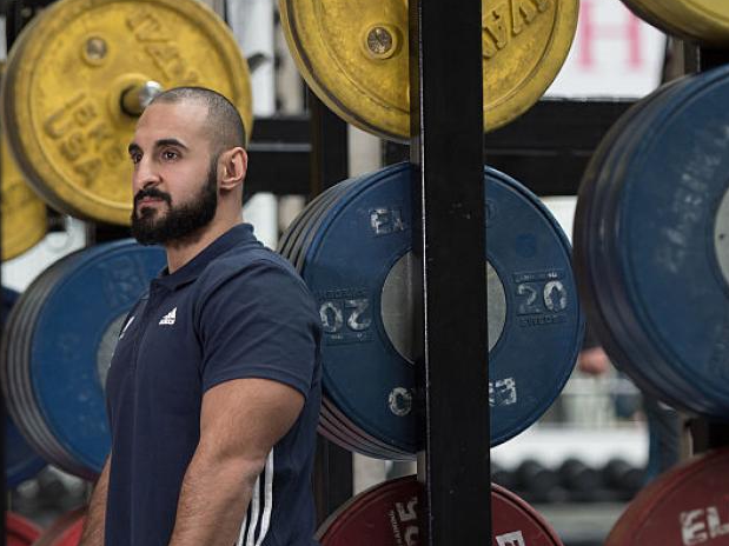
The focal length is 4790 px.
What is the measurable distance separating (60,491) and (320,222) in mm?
14963

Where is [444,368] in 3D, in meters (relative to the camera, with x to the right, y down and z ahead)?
(0.12, 0.15, 7.33)

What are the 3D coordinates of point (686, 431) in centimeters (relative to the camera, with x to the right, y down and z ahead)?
(59, 29, 878)

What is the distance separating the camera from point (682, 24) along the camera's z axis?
21.4ft

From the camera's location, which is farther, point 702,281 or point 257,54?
point 257,54

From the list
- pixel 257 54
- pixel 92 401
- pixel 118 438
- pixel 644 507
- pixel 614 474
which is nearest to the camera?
pixel 644 507

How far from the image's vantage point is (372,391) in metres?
7.49

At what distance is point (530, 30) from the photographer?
789 cm

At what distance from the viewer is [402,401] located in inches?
297

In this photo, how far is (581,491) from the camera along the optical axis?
2395 centimetres

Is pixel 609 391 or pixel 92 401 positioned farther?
pixel 609 391

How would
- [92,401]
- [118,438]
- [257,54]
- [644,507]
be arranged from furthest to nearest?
[257,54], [92,401], [118,438], [644,507]

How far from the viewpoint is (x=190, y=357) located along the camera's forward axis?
704 cm

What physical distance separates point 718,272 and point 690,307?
0.07 m

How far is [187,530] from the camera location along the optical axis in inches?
264

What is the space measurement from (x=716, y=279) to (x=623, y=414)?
2180 centimetres

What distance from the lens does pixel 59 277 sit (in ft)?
32.7

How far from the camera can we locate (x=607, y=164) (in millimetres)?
6298

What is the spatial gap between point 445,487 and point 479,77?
2.18 ft

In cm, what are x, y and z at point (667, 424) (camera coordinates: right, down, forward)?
(71, 35, 1121)

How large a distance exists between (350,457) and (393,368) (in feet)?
8.99

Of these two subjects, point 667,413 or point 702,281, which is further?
point 667,413

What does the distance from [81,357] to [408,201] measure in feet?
8.12
